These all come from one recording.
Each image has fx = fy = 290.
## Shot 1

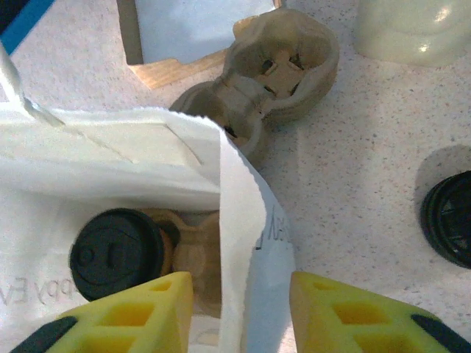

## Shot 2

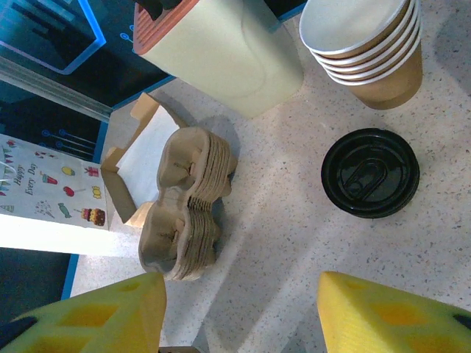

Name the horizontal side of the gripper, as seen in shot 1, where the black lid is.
Right
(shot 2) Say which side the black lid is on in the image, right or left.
Right
